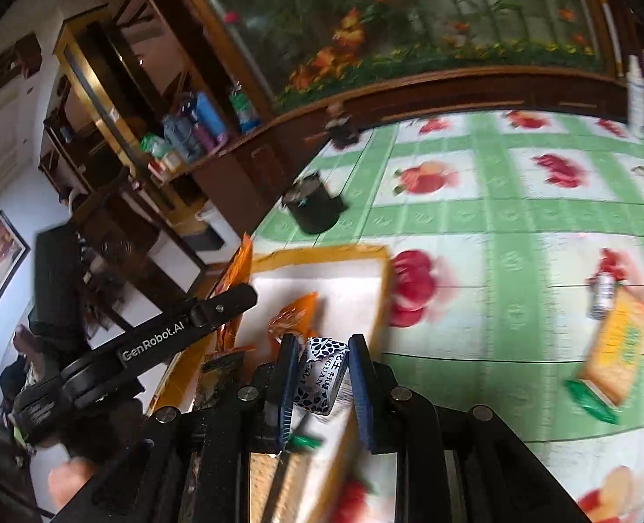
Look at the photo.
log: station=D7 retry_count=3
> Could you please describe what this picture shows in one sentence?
A black gripper holds a small patterned packet above a tray of snack packets, beside a table covered with a green and white fruit-print tablecloth.
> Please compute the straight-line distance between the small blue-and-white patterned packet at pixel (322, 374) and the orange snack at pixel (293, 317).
0.140m
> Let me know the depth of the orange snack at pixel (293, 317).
0.246m
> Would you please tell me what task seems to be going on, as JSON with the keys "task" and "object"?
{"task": "picking up or placing an item at a tray", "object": "small packet"}
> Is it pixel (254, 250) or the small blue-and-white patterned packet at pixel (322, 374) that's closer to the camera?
the small blue-and-white patterned packet at pixel (322, 374)
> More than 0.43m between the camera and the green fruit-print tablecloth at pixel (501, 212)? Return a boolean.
false
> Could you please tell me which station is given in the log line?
The station given in the log line is D7.
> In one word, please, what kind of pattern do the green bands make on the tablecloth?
Checked
